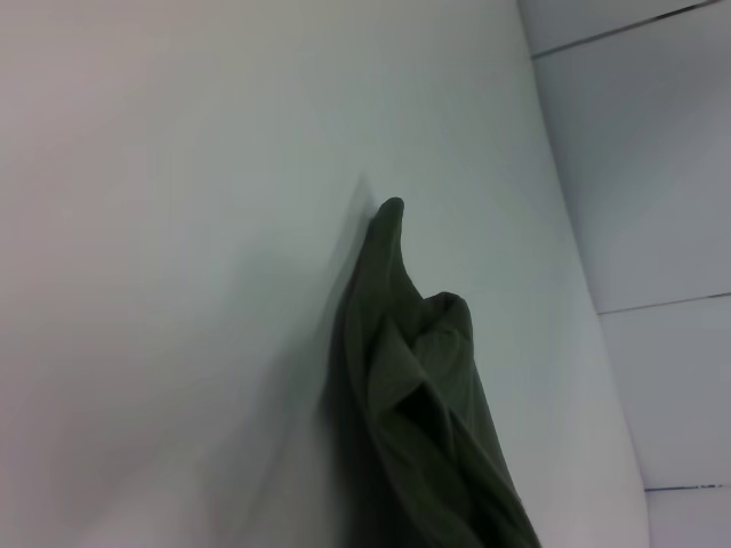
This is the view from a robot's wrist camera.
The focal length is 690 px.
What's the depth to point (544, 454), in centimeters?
54.7 cm
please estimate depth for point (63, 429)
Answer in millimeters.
145 mm
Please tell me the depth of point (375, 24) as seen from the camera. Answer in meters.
0.372 m
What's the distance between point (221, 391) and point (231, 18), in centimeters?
12.6 cm
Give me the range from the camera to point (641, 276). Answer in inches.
38.3 in
